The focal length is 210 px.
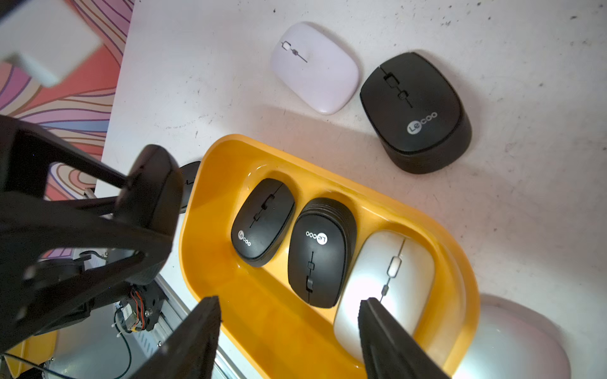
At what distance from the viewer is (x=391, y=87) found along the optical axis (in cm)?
18.0

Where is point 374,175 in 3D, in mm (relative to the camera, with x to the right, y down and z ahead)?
(77, -12, 204)

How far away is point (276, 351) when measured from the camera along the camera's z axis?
0.193 meters

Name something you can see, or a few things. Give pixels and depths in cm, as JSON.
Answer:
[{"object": "white mouse", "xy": [315, 67], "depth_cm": 22.3}]

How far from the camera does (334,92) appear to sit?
0.704 ft

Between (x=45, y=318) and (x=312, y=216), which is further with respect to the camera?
(x=312, y=216)

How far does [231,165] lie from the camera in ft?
0.813

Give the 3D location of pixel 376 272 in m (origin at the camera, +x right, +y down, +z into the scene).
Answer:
(0.067, 0.064, 0.174)

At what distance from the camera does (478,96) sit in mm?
170

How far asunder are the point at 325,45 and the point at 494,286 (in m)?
0.244

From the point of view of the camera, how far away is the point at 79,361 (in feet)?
1.603

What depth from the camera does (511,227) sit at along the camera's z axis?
156 millimetres

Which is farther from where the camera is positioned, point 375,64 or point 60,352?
point 60,352

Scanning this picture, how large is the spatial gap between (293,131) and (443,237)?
17.7 cm

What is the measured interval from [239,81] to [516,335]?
14.31 inches

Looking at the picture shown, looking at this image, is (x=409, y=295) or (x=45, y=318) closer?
(x=45, y=318)

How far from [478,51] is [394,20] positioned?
0.078 m

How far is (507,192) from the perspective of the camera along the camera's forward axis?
0.158 meters
